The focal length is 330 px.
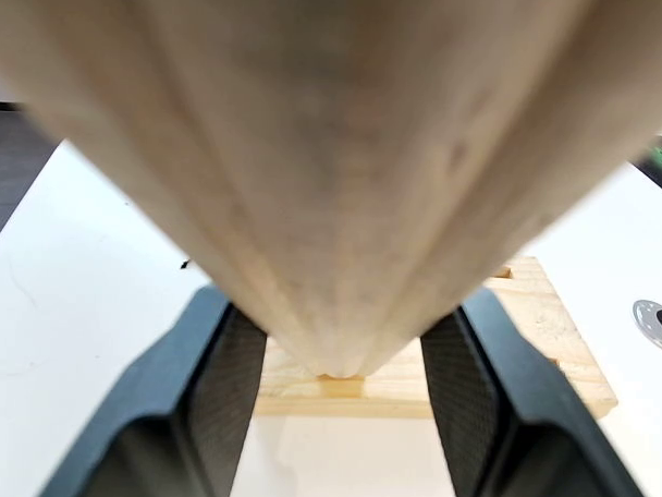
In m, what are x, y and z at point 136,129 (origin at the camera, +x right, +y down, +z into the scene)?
(-0.024, -0.015, 0.042)

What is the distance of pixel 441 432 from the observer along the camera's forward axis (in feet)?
0.24

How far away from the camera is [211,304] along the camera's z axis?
7.1 centimetres

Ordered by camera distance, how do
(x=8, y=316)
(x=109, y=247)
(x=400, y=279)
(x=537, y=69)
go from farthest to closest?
(x=109, y=247), (x=8, y=316), (x=400, y=279), (x=537, y=69)

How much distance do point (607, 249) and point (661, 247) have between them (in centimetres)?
7.5

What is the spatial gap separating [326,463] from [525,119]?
18.6cm

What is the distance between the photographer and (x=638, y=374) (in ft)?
0.77

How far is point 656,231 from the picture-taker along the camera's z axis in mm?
363

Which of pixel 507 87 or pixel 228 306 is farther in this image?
pixel 228 306

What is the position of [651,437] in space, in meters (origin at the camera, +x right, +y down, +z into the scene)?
(0.208, 0.123, 0.202)

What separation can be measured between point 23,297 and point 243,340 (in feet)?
0.75

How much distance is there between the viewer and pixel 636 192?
1.367ft

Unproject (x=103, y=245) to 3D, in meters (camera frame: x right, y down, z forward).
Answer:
(-0.171, -0.002, 0.252)

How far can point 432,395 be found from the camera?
77 millimetres

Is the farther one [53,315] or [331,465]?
[53,315]

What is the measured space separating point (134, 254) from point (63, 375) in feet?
0.30

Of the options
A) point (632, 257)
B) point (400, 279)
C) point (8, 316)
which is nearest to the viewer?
point (400, 279)

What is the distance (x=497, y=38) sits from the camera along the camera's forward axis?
36 millimetres

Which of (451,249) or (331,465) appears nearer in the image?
(451,249)

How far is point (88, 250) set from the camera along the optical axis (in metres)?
0.25

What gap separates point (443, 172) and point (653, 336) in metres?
0.34

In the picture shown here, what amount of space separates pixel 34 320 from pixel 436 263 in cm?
25.4

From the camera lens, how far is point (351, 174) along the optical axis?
1.80 inches
